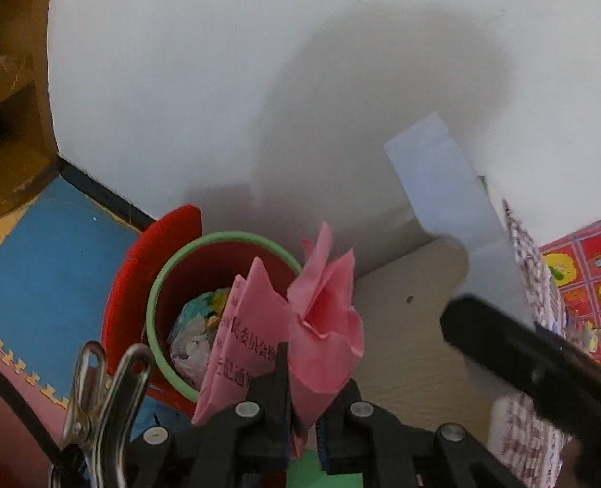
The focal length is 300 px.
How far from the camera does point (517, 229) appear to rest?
333mm

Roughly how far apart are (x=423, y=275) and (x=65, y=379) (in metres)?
0.897

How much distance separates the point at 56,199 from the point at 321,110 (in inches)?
34.56

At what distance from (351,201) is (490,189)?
0.750 feet

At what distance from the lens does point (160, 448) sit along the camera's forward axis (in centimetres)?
5.5

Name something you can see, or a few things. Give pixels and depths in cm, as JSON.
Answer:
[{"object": "white wall", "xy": [263, 68], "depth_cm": 34.9}, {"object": "crumpled pink paper", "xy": [325, 327], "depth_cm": 8.2}, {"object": "checked cloth", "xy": [532, 294], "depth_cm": 29.2}, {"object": "blue floor mat", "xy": [46, 274], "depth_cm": 62.3}, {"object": "white plastic tray", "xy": [450, 198], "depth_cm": 9.6}, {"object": "red bin", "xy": [138, 284], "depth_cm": 35.6}]

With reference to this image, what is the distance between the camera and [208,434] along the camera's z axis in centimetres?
6.1

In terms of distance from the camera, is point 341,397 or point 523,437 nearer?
point 341,397

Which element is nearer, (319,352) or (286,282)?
(319,352)

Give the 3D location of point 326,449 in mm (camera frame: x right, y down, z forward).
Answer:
(7, 54, 64)

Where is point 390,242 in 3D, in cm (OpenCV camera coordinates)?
(16.6, -0.4, 52.8)

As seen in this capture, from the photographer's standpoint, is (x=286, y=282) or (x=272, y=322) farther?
(x=286, y=282)

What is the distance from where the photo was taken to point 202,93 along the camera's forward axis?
15.94 inches

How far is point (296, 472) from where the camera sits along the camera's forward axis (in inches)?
29.04

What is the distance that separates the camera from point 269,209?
571mm

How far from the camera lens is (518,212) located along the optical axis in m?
0.363

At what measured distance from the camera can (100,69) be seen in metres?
0.392

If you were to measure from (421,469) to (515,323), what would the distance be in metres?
0.052
